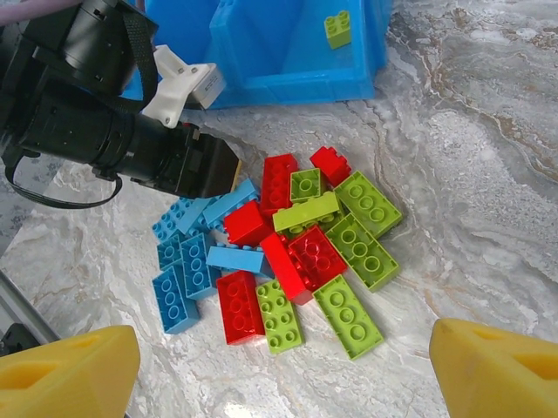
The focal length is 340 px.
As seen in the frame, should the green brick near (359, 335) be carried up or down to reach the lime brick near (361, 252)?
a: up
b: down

a

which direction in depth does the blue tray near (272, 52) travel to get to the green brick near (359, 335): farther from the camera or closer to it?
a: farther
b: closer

b

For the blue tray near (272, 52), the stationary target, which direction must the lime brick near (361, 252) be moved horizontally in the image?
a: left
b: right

a

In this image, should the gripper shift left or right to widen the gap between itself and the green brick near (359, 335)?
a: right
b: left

b

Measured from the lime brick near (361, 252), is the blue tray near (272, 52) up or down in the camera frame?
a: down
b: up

b

